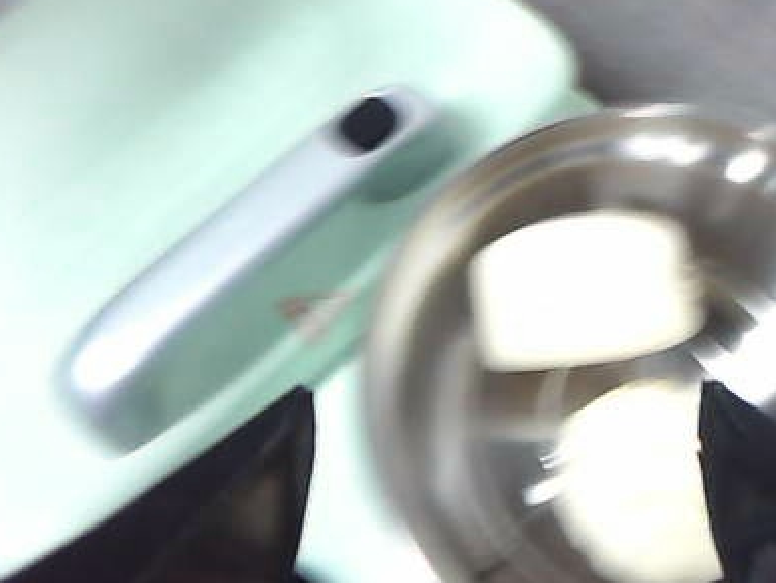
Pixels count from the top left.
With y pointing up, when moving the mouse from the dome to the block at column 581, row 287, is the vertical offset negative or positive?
Positive
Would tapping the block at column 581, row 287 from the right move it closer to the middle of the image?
Yes
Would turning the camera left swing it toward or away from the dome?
Away from
